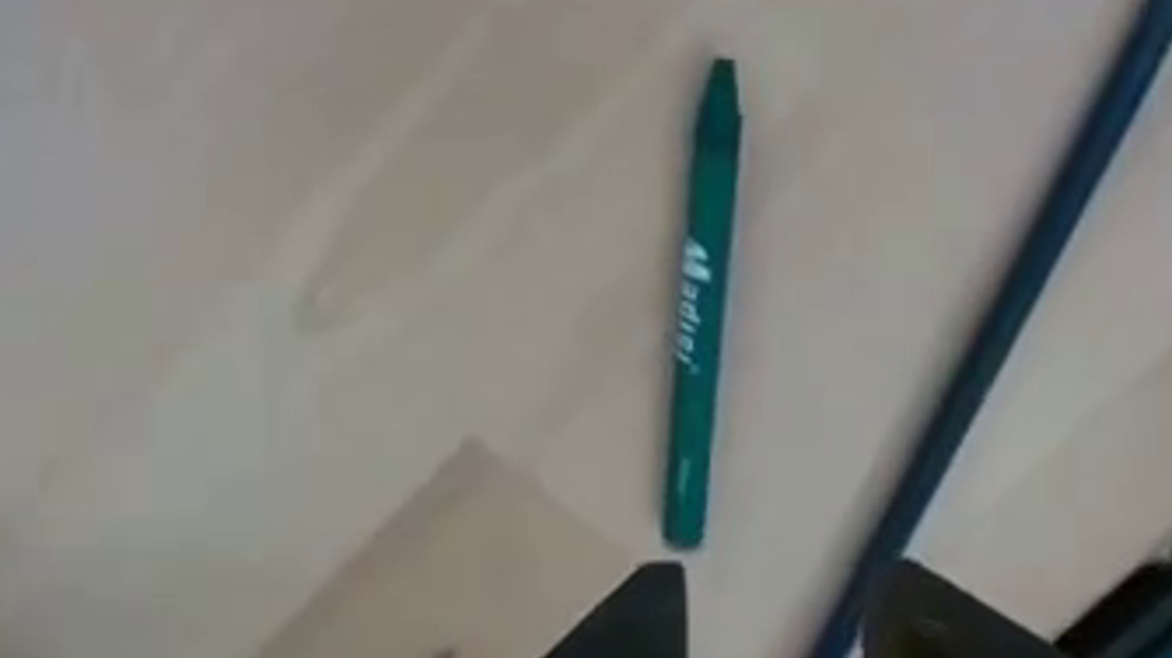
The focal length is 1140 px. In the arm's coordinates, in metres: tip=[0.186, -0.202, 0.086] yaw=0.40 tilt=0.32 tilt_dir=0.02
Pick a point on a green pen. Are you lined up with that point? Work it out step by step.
Green pen: at (697, 309)
Going straight down, the gripper lands at: (559, 292)
Gap right in the image ~ 0.023 m
Gap up in the image ~ -0.004 m
Image right, in the arm's axes = (cos(yaw), sin(yaw)) = (cos(0.40), sin(0.40)) = (0.921, 0.389)
Image up, in the arm's axes = (-sin(yaw), cos(yaw)) = (-0.389, 0.921)
Move = gap right * image right + gap up * image up = 0.023 * (0.921, 0.389) + (-0.004) * (-0.389, 0.921) = (0.023, 0.005) m
Target = tip + move = (0.186, -0.202) + (0.023, 0.005) = (0.209, -0.197) m
Length of the move = sqrt(0.023**2 + 0.005**2) = 0.024 m
Lined up (within 0.02 m)? 0.024 >= 0.02, so no
